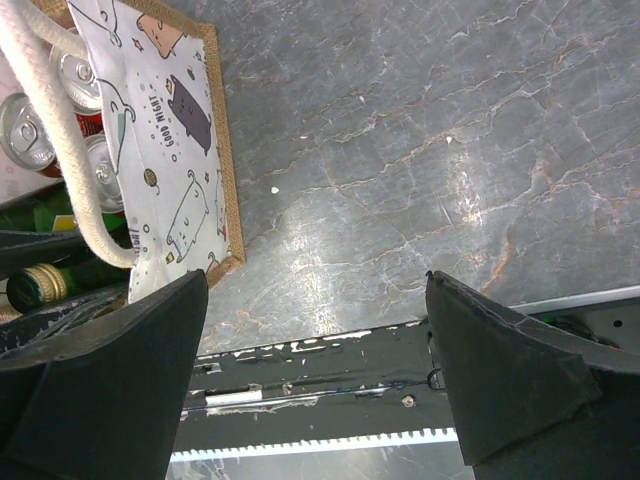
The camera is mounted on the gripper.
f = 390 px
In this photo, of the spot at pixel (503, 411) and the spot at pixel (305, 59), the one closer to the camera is the spot at pixel (503, 411).
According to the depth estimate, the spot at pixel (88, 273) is 24.9 centimetres from the camera.
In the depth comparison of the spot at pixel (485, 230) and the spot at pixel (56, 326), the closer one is the spot at pixel (56, 326).
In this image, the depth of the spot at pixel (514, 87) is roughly 30.0 centimetres.
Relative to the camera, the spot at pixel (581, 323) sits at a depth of 31.5 centimetres.
